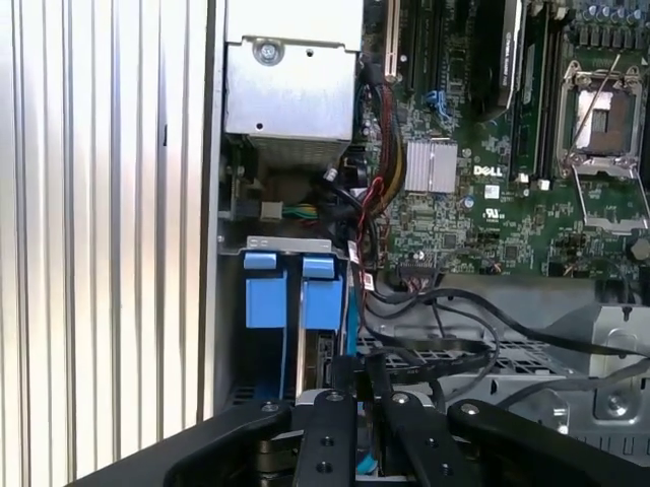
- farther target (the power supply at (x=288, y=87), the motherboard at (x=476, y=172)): the motherboard
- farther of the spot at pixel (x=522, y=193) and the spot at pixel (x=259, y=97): the spot at pixel (x=522, y=193)
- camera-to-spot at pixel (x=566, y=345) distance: 306 mm
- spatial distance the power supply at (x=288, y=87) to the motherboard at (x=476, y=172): 222 mm
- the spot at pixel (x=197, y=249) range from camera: 354 mm
